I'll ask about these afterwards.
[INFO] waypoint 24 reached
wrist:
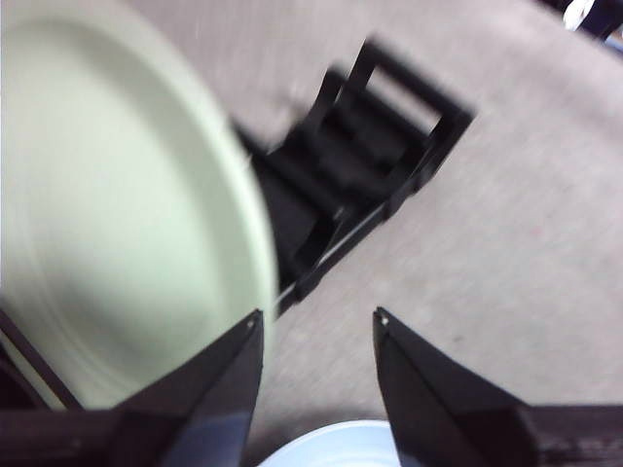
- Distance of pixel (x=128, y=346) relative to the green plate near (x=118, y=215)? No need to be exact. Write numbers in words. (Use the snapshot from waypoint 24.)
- Seven centimetres
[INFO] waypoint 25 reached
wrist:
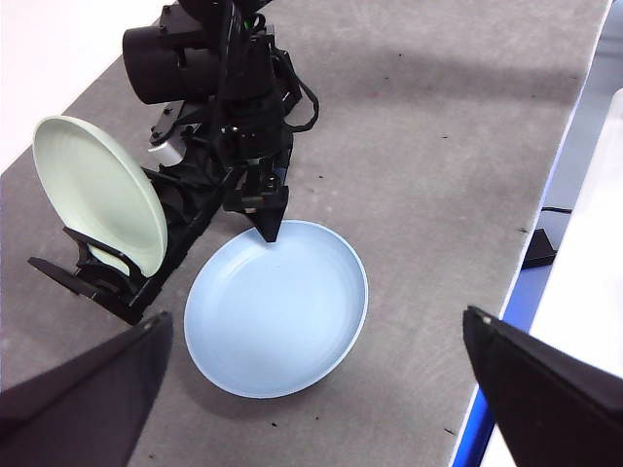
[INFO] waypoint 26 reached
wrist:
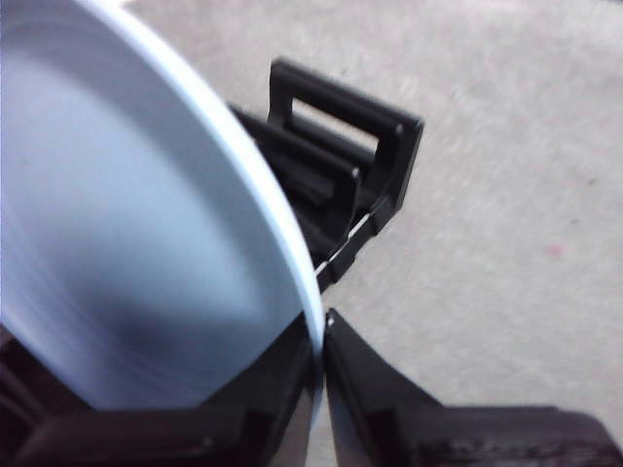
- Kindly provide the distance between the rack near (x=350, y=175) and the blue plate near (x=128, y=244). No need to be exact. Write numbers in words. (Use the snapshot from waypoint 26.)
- Fourteen centimetres
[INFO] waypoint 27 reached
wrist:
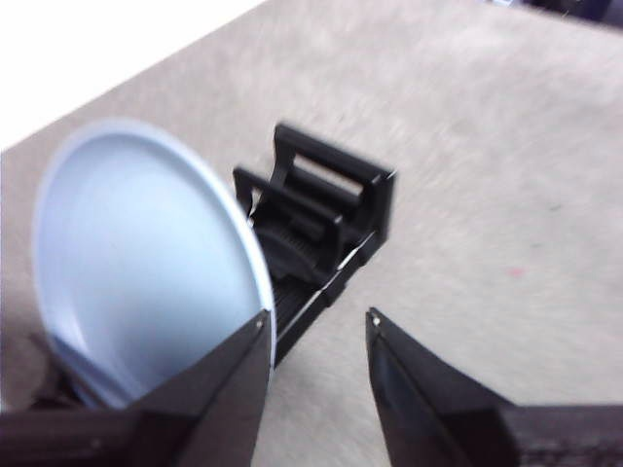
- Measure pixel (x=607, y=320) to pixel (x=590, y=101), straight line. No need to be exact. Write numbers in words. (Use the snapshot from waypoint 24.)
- Thirty-five centimetres
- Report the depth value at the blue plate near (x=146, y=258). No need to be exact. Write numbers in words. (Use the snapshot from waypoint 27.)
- Twenty-eight centimetres
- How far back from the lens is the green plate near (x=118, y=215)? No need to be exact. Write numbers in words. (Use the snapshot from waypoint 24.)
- Twenty-one centimetres
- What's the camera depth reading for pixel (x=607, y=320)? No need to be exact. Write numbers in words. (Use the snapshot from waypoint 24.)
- Thirty-nine centimetres
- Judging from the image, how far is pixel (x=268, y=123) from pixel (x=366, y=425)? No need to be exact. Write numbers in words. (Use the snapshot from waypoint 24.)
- Twenty-eight centimetres
